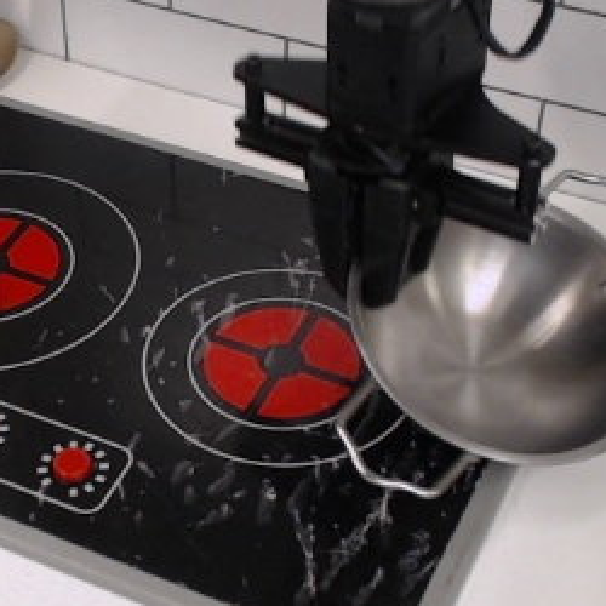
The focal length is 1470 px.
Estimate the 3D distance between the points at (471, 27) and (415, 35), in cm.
3.6
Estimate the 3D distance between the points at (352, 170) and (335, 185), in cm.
0.7
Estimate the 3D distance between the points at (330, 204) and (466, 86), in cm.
5.2
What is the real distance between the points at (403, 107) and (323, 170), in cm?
3.7
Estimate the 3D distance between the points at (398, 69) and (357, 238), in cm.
7.2
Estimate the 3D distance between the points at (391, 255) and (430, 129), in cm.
4.3
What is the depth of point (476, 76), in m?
0.435
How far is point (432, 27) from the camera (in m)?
0.400
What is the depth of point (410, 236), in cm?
43.3
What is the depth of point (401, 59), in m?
0.400
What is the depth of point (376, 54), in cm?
40.4
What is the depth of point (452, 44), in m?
0.415
